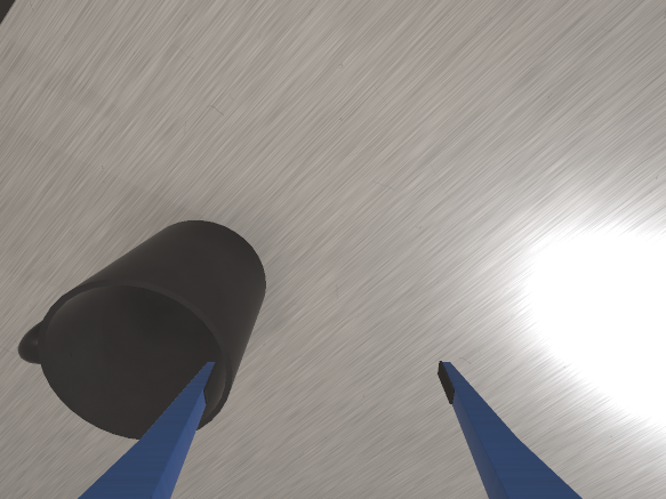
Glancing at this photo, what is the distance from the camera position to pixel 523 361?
281mm

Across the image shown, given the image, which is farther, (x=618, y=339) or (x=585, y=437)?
(x=585, y=437)

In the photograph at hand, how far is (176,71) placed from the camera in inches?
8.34

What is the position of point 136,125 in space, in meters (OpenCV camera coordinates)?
(-0.121, -0.076, 0.221)

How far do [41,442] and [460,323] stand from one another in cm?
36.0

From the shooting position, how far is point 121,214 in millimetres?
240

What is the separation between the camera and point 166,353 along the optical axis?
23.8cm

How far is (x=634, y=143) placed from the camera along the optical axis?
22.9 cm

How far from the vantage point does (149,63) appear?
0.690 ft

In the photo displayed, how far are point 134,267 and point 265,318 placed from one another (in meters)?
0.12

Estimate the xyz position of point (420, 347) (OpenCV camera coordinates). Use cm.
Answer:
(6.5, 7.4, 27.7)

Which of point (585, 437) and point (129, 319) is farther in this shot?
point (585, 437)

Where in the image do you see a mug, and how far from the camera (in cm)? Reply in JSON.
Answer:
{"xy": [147, 332], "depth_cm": 24.2}

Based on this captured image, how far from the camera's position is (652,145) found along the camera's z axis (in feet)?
0.75

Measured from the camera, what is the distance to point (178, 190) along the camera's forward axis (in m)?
0.23

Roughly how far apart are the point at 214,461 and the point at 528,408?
0.27m

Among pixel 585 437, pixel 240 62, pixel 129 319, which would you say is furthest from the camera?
pixel 585 437

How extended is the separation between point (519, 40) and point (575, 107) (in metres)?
0.05
